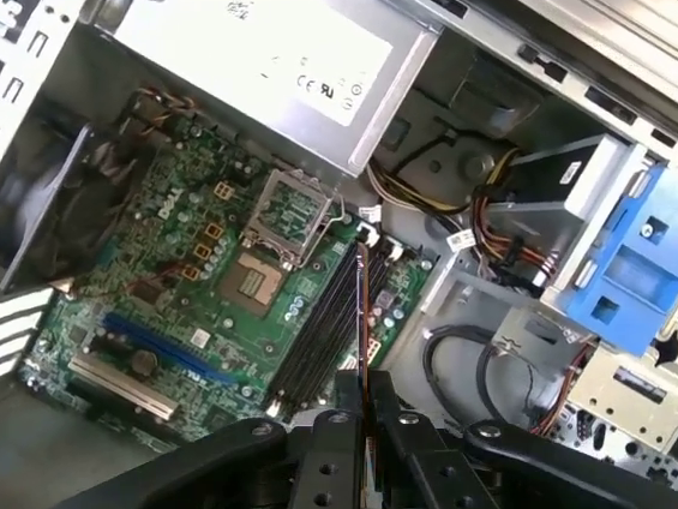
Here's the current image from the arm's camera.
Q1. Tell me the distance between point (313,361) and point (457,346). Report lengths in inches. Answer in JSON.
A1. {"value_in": 4.8}

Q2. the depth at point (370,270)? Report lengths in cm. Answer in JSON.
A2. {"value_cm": 36.2}

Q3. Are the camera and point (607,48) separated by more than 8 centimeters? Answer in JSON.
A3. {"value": true}

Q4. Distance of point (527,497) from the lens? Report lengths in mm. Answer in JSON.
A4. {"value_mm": 97}

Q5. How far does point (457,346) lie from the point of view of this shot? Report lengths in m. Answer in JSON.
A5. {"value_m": 0.394}

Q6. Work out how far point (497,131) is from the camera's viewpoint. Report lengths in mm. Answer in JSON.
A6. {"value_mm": 225}

